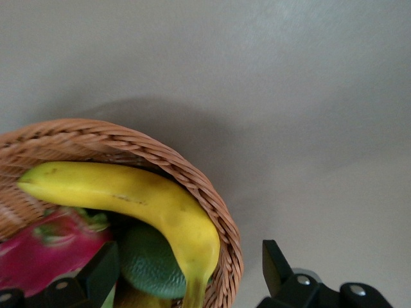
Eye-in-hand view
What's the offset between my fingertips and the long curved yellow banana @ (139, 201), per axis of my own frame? left by 1.5 in, up by 1.0 in, forward by 0.6 in
